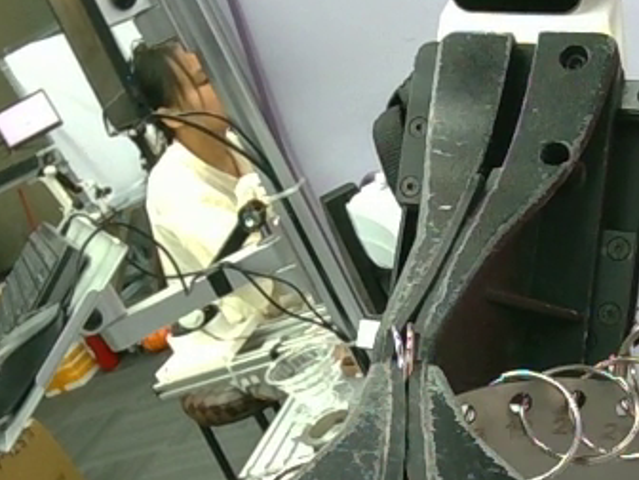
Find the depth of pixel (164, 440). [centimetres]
Somewhere near 351.8cm.
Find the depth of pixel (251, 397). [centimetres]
Somewhere near 165.9cm.
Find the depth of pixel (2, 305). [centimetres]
Somewhere near 84.0cm.
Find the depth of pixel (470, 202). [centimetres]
Somewhere near 19.1cm.
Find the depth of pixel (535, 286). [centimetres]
Somewhere near 21.8cm.
